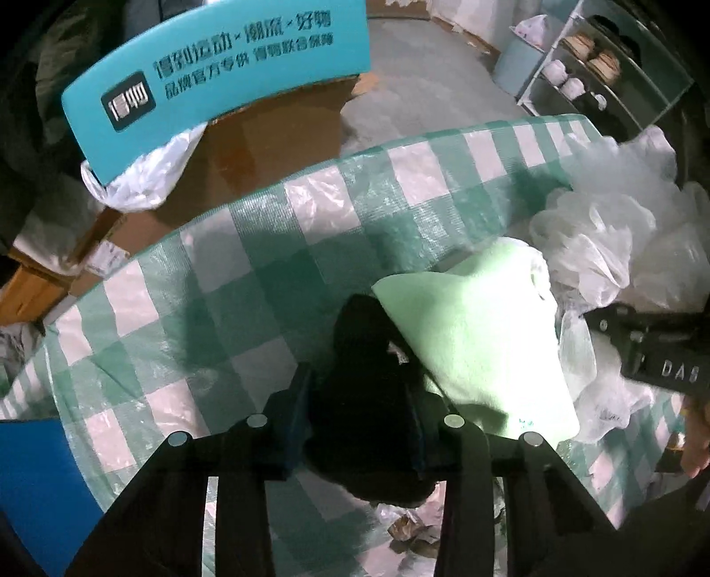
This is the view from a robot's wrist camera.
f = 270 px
Work out how far pixel (x=289, y=80) is from the camera's viewpoint.
a. 218 mm b. 358 mm
a
What's the as-the-crow-flies distance from pixel (x=342, y=169) to pixel (x=414, y=177)?
a. 41 mm b. 19 mm c. 9 mm
a
How far is pixel (x=235, y=366) away from pixel (x=378, y=205)?
a. 236 mm b. 508 mm c. 110 mm d. 51 mm
c
Estimate depth: pixel (x=378, y=205).
a. 137 mm b. 65 mm c. 31 mm d. 15 mm
a
